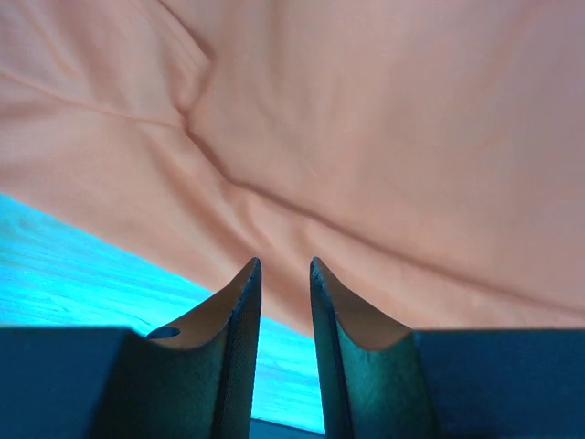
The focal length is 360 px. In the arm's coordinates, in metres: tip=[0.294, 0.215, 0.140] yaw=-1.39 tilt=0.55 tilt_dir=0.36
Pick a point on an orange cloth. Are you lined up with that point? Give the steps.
Orange cloth: at (397, 141)
Where the gripper would land: (305, 193)
Offset right in the picture ≈ 0.063 m
Offset up in the picture ≈ 0.039 m
Picture right, in the arm's axes = (cos(yaw), sin(yaw)) = (cos(-1.39), sin(-1.39)) = (0.180, -0.984)
Picture up, in the arm's axes = (-sin(yaw), cos(yaw)) = (0.984, 0.180)
Move = offset right × picture right + offset up × picture up = 0.063 × (0.180, -0.984) + 0.039 × (0.984, 0.180) = (0.050, -0.055) m
Goal = tip + move = (0.294, 0.215) + (0.050, -0.055) = (0.344, 0.160) m
Length of the move = √(0.050² + (-0.055)²) = 0.074 m
Lined up (within 0.02 m)? 0.074 ≥ 0.02, so no
